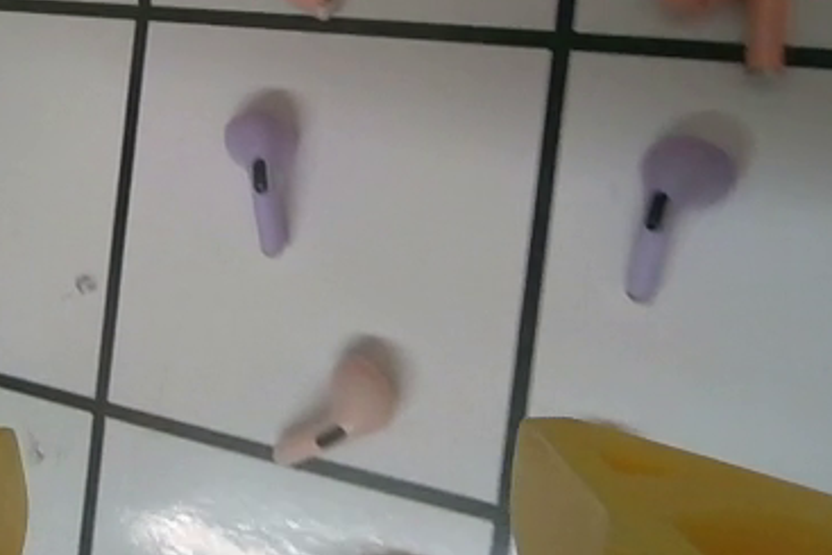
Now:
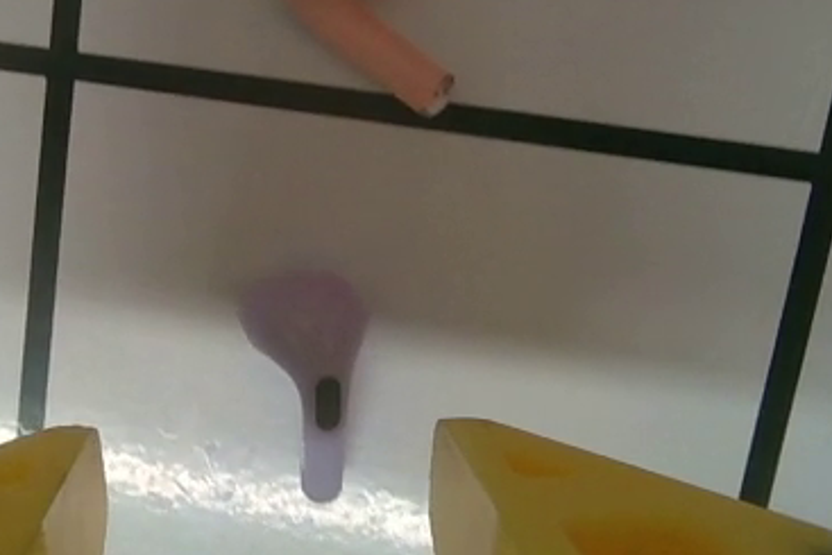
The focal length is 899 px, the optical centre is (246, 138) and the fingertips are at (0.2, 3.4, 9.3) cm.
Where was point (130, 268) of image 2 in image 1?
[173, 120]
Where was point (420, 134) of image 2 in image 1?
[324, 35]
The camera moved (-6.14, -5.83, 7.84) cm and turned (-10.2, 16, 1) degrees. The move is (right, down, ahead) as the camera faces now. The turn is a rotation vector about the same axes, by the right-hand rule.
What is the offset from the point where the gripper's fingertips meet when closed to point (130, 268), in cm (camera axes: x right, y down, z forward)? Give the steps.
Same point in image 1: (173, 120)
Lens distortion: small
Corrected for the turn = (173, 120) rotated by (10.2, -16, -1) degrees = (-100, -46)
Disparity in y = -46 − 268 = -314 px
Pixels from centre = -46 − 138 = -184 px
Depth = (focal length × move down − pixels from centre × move ahead) / disparity = (899 × (-5.83) − (-184) × 7.84) / (-314) = (-5241.17 − (-1442.56)) / (-314) = -3798.61 / (-314) = 12.1 cm
Right of the camera = (x − centre x) × depth / focal length = (130 − 246) × 12.1 / 899 = -1.6 cm
Down from the camera = (y − centre y) × depth / focal length = (268 − 138) × 12.1 / 899 = 1.7 cm
From the fingertips = (right, down, depth) − fingertips = (-1.6, 1.7, 12.1) − (0.2, 3.4, 9.3) = (-1.8, -1.7, 2.8) cm
If I closed now, would that point be between the fingertips? no
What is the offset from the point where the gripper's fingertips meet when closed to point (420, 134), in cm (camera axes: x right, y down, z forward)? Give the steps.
Same point in image 1: (324, 35)
Lens distortion: small
Corrected for the turn = (324, 35) rotated by (10.2, -16, -1) degrees = (65, -136)
Disparity in x = 65 − 420 = -355 px
Pixels from centre = 65 − 246 = -181 px
Depth = (focal length × move right − pixels from centre × move ahead) / disparity = (899 × (-6.14) − (-181) × 7.84) / (-355) = (-5519.86 − (-1419.04)) / (-355) = -4100.82 / (-355) = 11.6 cm
Right of the camera = (x − centre x) × depth / focal length = (420 − 246) × 11.6 / 899 = 2.2 cm
Down from the camera = (y − centre y) × depth / focal length = (134 − 138) × 11.6 / 899 = -0.1 cm
From the fingertips = (right, down, depth) − fingertips = (2.2, -0.1, 11.6) − (0.2, 3.4, 9.3) = (2.0, -3.5, 2.3) cm
If I closed now, would that point be between the fingertips? no
